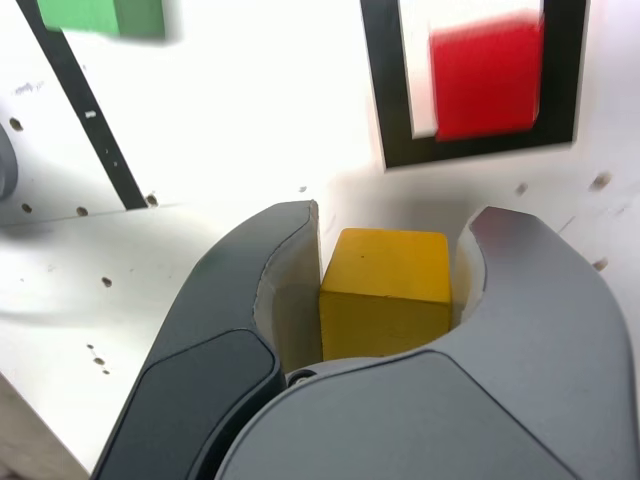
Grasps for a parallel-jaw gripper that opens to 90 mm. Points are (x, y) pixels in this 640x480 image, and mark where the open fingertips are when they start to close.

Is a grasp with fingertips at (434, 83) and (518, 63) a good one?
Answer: No

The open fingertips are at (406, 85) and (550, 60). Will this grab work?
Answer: Yes

